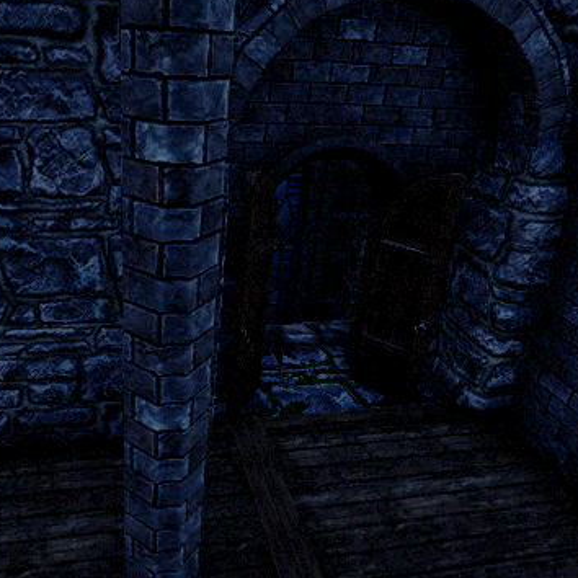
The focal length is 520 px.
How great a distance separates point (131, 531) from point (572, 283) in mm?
4385

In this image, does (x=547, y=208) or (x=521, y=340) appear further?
(x=521, y=340)

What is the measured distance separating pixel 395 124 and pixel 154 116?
3574 mm

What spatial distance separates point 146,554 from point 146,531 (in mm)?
197

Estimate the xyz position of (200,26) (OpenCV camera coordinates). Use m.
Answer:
(-0.37, -1.08, 2.04)

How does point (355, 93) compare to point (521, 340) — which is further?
point (521, 340)

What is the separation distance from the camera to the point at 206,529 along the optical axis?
171 inches

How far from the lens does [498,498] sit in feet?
17.1

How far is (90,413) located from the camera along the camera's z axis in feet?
15.8

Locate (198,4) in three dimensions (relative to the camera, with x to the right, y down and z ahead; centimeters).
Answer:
(-37, -115, 200)

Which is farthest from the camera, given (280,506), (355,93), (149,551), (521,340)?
(521,340)

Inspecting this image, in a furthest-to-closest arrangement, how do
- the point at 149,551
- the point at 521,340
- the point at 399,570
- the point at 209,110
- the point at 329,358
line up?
the point at 329,358
the point at 521,340
the point at 399,570
the point at 149,551
the point at 209,110

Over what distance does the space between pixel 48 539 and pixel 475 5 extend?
17.5ft

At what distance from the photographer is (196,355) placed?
2804 mm

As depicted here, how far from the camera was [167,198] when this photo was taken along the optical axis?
231 centimetres

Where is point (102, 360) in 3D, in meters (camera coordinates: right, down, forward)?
(-1.72, 0.64, 4.61)

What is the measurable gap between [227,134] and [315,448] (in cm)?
375

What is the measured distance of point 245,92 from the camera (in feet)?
12.8

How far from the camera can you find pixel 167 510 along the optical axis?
317 cm

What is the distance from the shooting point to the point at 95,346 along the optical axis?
4528mm

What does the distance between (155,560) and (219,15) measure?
10.3 ft

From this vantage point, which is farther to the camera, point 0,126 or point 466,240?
point 466,240

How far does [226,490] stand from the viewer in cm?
473
